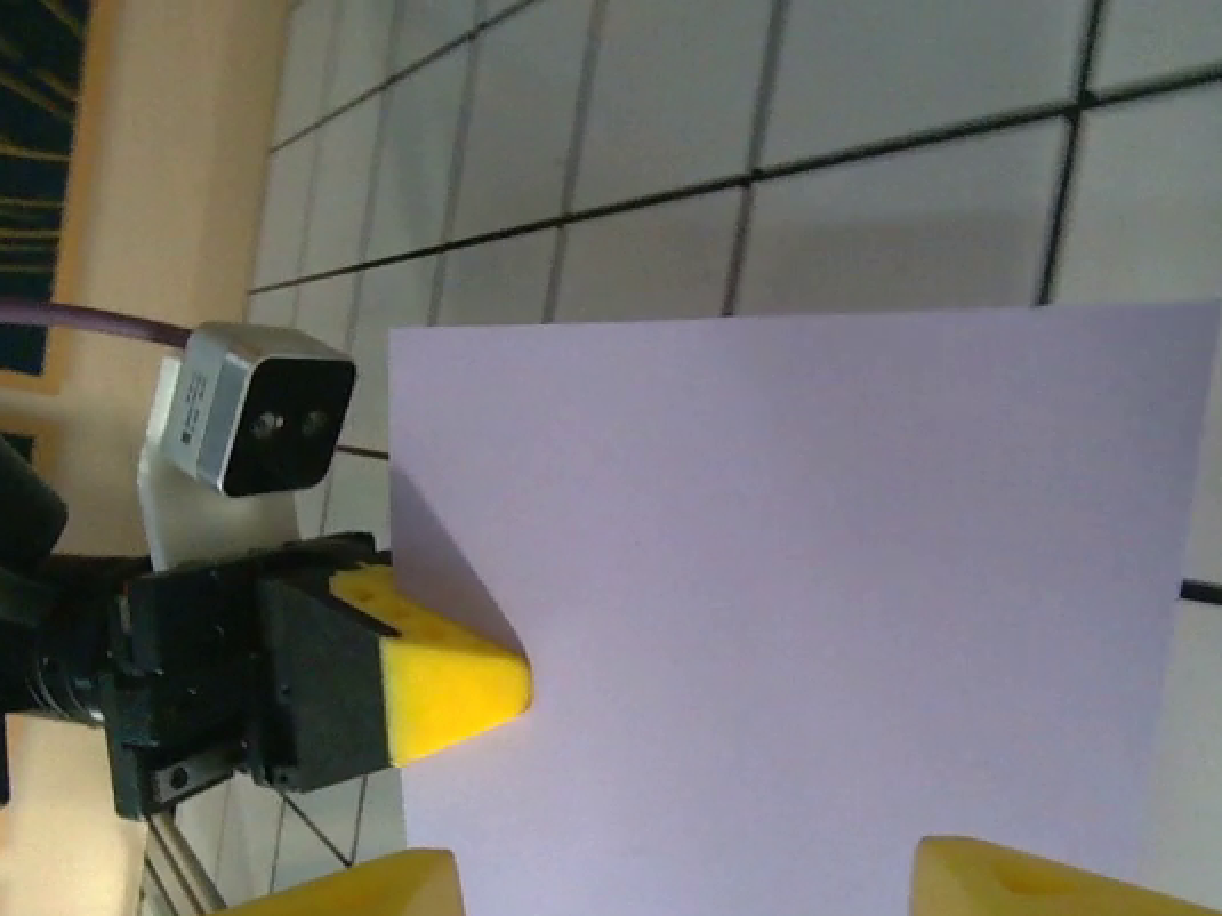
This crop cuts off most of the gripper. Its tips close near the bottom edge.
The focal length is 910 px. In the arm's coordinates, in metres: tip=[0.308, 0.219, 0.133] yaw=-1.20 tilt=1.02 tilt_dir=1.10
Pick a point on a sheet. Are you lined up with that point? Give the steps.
Sheet: pixel (846, 663)
Going straight down, the gripper lands at: (1148, 823)
Gap right in the picture ≈ -0.054 m
Gap up in the picture ≈ 0.035 m
Picture right, in the arm's axes = (cos(yaw), sin(yaw)) = (cos(-1.20), sin(-1.20)) = (0.362, -0.932)
Picture up, in the arm's axes = (-sin(yaw), cos(yaw)) = (0.932, 0.362)
Move = gap right × picture right + gap up × picture up = -0.054 × (0.362, -0.932) + 0.035 × (0.932, 0.362) = (0.013, 0.063) m
Target = tip + move = (0.308, 0.219) + (0.013, 0.063) = (0.321, 0.282) m
Distance to move = √(0.013² + 0.063²) = 0.064 m
Lined up (within 0.02 m)? 0.064 ≥ 0.02, so no
